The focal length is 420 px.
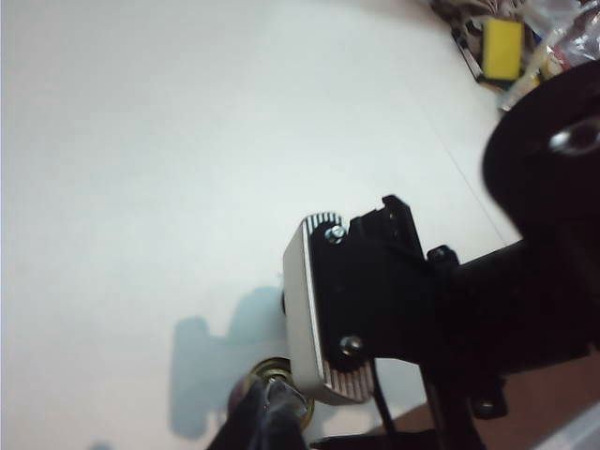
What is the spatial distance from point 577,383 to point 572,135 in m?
0.512

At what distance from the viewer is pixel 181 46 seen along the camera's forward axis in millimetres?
483

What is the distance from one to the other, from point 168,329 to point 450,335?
0.704 ft

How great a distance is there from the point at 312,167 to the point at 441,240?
18.3 cm

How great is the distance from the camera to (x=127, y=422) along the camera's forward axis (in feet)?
0.915

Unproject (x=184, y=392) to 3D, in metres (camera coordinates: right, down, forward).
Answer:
(-0.088, 0.118, 0.303)

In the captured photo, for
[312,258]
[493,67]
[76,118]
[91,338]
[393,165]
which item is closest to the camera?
[312,258]

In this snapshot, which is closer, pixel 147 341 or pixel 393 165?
pixel 147 341

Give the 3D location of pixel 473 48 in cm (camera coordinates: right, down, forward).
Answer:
(32.5, -34.9, 83.8)

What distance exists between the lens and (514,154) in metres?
0.142

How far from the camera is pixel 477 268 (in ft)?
0.644

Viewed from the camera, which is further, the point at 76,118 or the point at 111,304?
the point at 76,118

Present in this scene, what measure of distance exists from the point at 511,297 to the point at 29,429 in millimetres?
278

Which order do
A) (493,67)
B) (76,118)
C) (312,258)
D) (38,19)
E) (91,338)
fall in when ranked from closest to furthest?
(312,258)
(91,338)
(76,118)
(38,19)
(493,67)

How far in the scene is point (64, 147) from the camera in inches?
14.03

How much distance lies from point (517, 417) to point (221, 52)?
0.526 metres

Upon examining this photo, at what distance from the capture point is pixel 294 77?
0.553 meters

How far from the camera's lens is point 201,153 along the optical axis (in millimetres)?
420

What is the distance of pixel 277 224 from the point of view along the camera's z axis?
0.419 m

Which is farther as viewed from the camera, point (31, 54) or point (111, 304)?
point (31, 54)

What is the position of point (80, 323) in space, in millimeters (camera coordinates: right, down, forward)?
(-158, 68, 296)

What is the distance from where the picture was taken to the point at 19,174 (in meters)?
0.328
